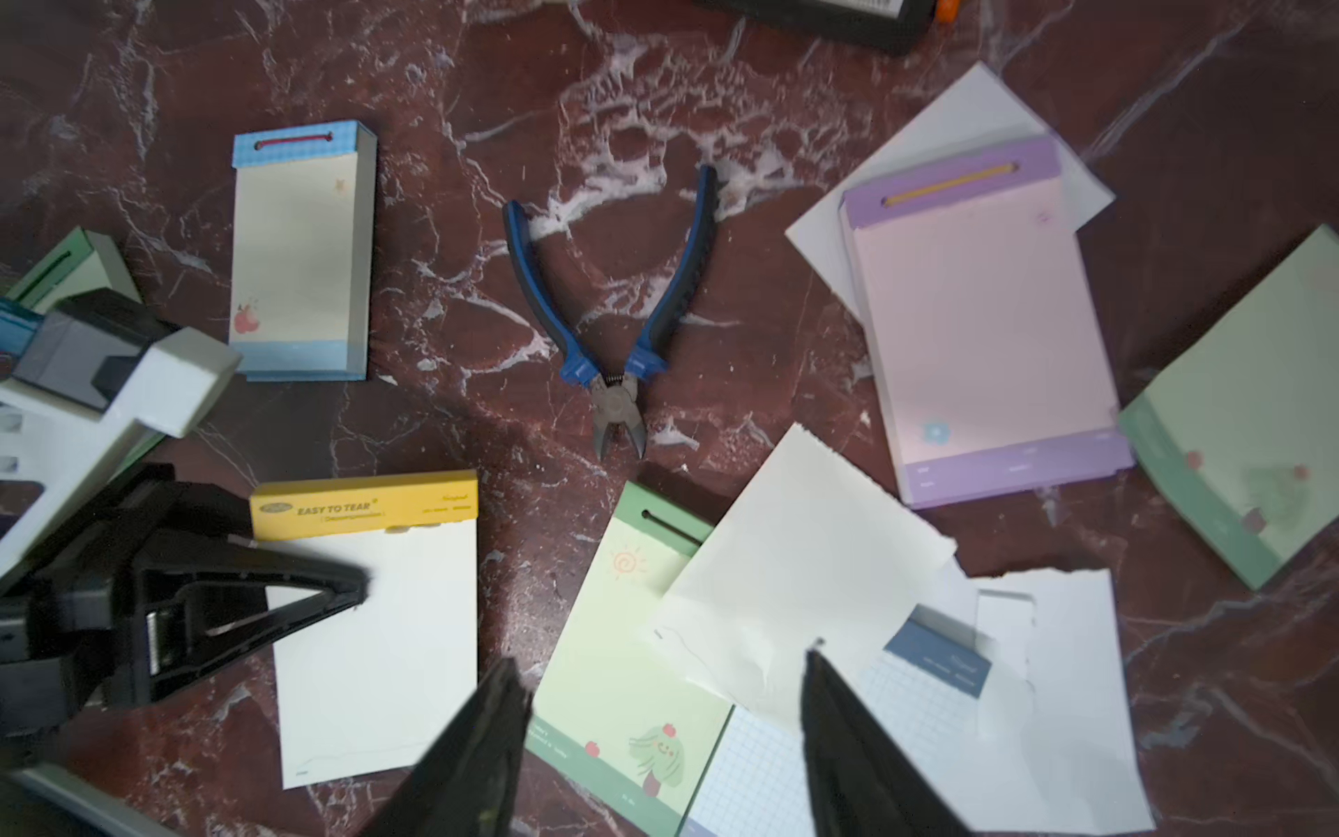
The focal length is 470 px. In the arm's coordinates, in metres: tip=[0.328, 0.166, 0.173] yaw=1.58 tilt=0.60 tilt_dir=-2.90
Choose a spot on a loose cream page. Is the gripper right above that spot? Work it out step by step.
Loose cream page: pixel (790, 572)
Spot straight below the gripper: (704, 562)
Offset right in the image ≈ 0.040 m
Offset up in the image ≈ -0.003 m
Image right, in the arm's axes = (cos(yaw), sin(yaw)) = (cos(1.58), sin(1.58)) = (-0.009, 1.000)
Image up, in the arm's axes = (-sin(yaw), cos(yaw)) = (-1.000, -0.009)
Move = offset right · image right + offset up · image up = 0.040 · (-0.009, 1.000) + (-0.003) · (-1.000, -0.009) = (0.003, 0.040) m
Target = tip + move = (0.328, 0.166) + (0.003, 0.040) = (0.331, 0.206) m
Length of the move = √(0.003² + 0.040²) = 0.040 m
Lined up (within 0.02 m)? 0.040 ≥ 0.02, so no
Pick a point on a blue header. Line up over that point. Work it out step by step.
Blue header: pixel (939, 667)
Spot straight below the gripper: (704, 562)
Offset right in the image ≈ 0.105 m
Offset up in the image ≈ -0.041 m
Image right, in the arm's axes = (cos(yaw), sin(yaw)) = (cos(1.58), sin(1.58)) = (-0.009, 1.000)
Image up, in the arm's axes = (-sin(yaw), cos(yaw)) = (-1.000, -0.009)
Move = offset right · image right + offset up · image up = 0.105 · (-0.009, 1.000) + (-0.041) · (-1.000, -0.009) = (0.040, 0.105) m
Target = tip + move = (0.328, 0.166) + (0.040, 0.105) = (0.368, 0.271) m
Length of the move = √(0.040² + 0.105²) = 0.112 m
Lined up before the move (within 0.02 m)? 0.112 ≥ 0.02, so no
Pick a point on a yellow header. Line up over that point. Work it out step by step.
Yellow header: pixel (366, 506)
Spot straight below the gripper: (704, 562)
Offset right in the image ≈ -0.155 m
Offset up in the image ≈ 0.023 m
Image right, in the arm's axes = (cos(yaw), sin(yaw)) = (cos(1.58), sin(1.58)) = (-0.009, 1.000)
Image up, in the arm's axes = (-sin(yaw), cos(yaw)) = (-1.000, -0.009)
Move = offset right · image right + offset up · image up = -0.155 · (-0.009, 1.000) + 0.023 · (-1.000, -0.009) = (-0.022, -0.155) m
Target = tip + move = (0.328, 0.166) + (-0.022, -0.155) = (0.306, 0.011) m
Length of the move = √((-0.022)² + (-0.155)²) = 0.157 m
Lined up before the move (within 0.02 m)? 0.157 ≥ 0.02, so no
